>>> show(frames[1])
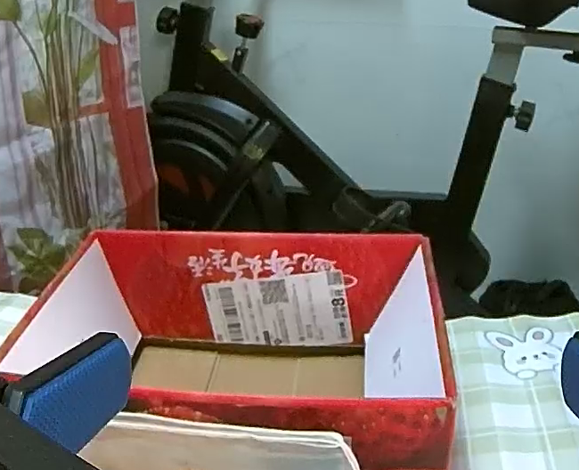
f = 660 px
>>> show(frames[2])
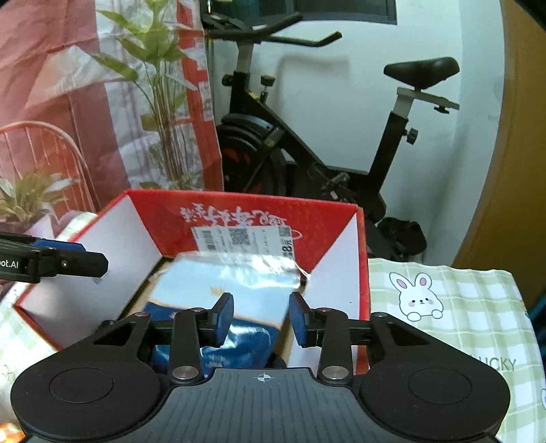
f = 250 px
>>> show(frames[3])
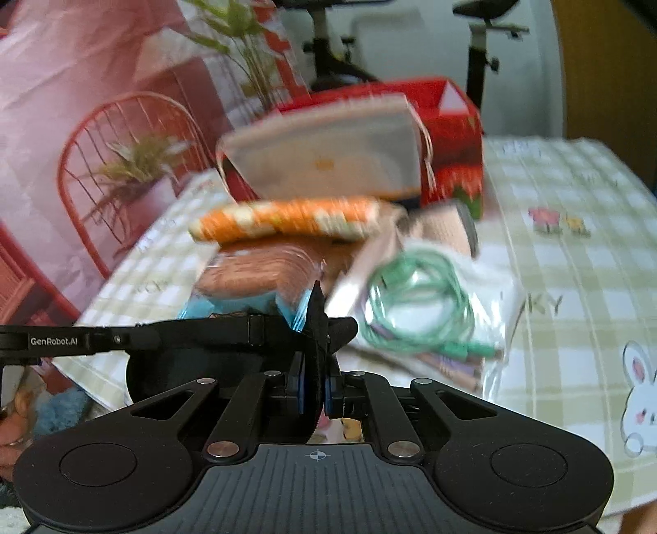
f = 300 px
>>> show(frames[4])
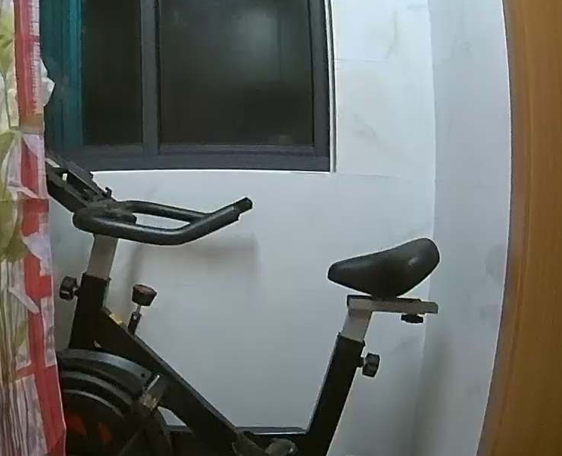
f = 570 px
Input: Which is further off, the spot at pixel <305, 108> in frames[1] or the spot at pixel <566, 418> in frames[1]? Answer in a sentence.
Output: Of the spot at pixel <305, 108> in frames[1] and the spot at pixel <566, 418> in frames[1], the one with the larger depth is the spot at pixel <305, 108> in frames[1].
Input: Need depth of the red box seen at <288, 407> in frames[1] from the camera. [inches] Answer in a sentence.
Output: The distance from the camera to the red box seen at <288, 407> in frames[1] is 15.0 in.
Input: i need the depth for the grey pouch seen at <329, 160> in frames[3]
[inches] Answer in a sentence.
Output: Looking through the camera, the grey pouch seen at <329, 160> in frames[3] is about 10.1 in away.
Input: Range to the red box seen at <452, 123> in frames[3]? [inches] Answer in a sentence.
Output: The distance from the camera to the red box seen at <452, 123> in frames[3] comes out to 9.3 in.
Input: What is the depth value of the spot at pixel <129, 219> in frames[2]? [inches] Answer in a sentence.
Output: Relative to the camera, the spot at pixel <129, 219> in frames[2] sits at a depth of 12.6 in.
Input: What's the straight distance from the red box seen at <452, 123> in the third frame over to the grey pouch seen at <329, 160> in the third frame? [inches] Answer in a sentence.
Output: Measured point to point, the red box seen at <452, 123> in the third frame and the grey pouch seen at <329, 160> in the third frame are 4.9 in apart.
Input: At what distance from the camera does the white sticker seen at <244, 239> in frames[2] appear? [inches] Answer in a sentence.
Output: The range from the camera to the white sticker seen at <244, 239> in frames[2] is 12.0 in.
